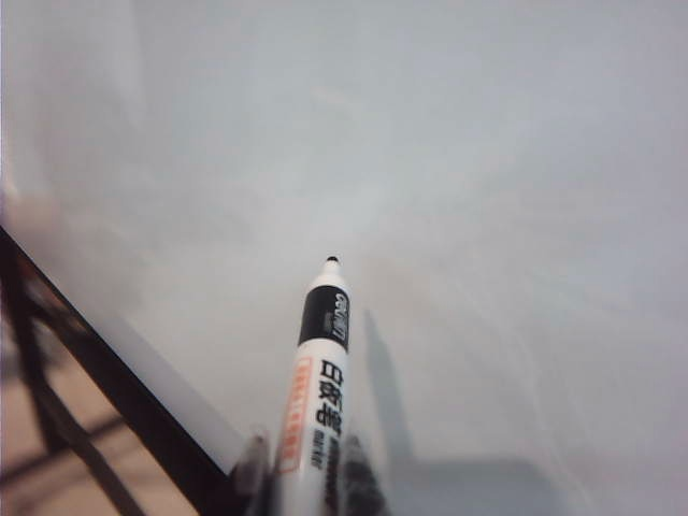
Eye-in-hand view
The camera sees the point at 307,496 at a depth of 0.080 meters.
